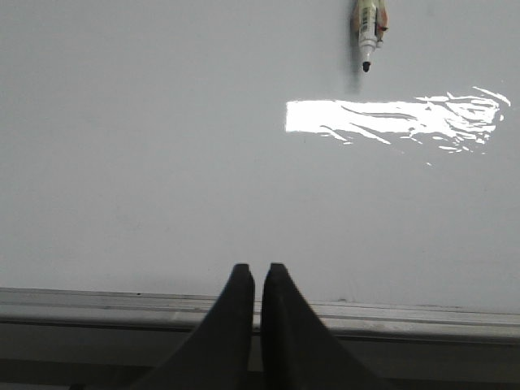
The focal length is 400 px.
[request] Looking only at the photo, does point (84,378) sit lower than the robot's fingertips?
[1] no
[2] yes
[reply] [2] yes
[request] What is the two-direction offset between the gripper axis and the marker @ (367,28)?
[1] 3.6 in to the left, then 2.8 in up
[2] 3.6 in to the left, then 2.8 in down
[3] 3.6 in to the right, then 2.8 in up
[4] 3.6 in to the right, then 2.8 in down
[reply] [3] 3.6 in to the right, then 2.8 in up
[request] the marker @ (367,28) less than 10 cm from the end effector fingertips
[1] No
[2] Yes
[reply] [1] No
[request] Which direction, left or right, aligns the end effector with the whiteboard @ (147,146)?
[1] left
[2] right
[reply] [1] left
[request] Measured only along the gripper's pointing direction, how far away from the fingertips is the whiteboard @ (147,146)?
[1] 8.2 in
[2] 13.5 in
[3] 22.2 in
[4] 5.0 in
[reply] [1] 8.2 in
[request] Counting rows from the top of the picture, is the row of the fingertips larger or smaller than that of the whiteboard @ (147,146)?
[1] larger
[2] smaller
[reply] [1] larger
